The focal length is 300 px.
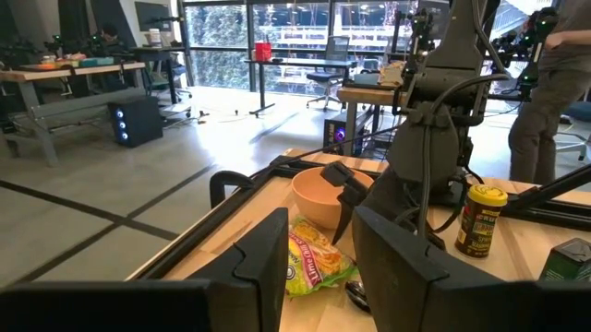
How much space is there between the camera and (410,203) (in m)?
0.31

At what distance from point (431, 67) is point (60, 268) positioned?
2.09m

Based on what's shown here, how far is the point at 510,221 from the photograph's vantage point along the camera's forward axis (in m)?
0.56

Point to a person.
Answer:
(554, 84)

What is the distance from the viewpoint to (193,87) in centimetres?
555.7

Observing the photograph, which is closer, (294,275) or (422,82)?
(422,82)

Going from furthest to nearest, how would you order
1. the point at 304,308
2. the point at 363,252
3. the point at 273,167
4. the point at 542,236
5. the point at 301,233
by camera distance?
the point at 273,167 > the point at 542,236 > the point at 301,233 > the point at 304,308 > the point at 363,252

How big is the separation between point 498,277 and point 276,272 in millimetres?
477

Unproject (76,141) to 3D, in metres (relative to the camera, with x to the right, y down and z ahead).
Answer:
(-2.677, -0.333, 3.588)

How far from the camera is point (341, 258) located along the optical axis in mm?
422

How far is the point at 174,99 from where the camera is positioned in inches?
196.55

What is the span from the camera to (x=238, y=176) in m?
0.64

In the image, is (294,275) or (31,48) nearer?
(294,275)

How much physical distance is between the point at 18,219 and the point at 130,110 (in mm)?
1640

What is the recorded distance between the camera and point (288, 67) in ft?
16.36

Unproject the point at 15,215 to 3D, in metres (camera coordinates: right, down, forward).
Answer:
(-2.042, 0.336, 2.145)

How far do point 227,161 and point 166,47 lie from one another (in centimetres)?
240.1

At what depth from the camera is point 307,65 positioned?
14.387 feet
